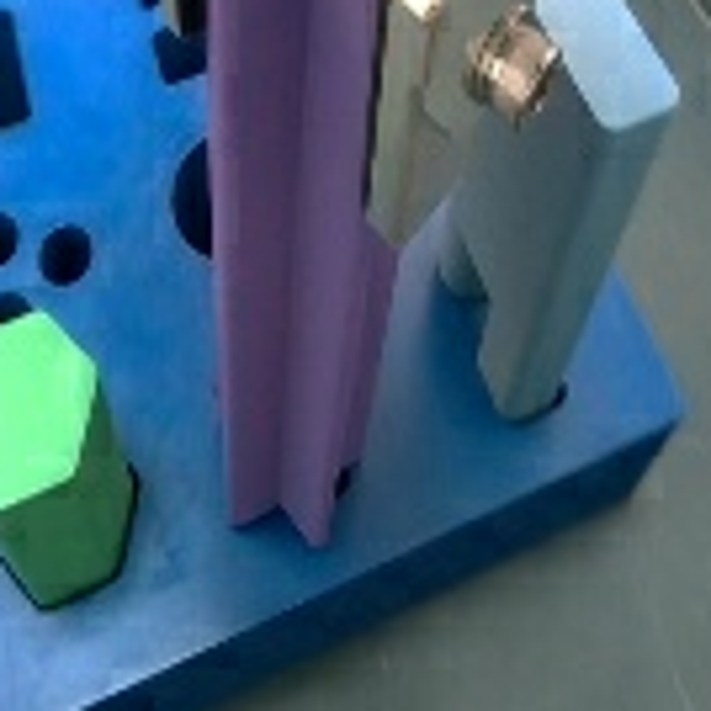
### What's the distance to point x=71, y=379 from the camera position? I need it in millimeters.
197 mm

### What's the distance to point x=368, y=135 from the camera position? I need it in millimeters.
130 mm

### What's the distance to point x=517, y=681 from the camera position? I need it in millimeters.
280 mm

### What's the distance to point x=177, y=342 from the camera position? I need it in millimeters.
260 mm

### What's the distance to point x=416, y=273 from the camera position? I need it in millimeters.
275 mm

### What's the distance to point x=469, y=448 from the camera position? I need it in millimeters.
254 mm

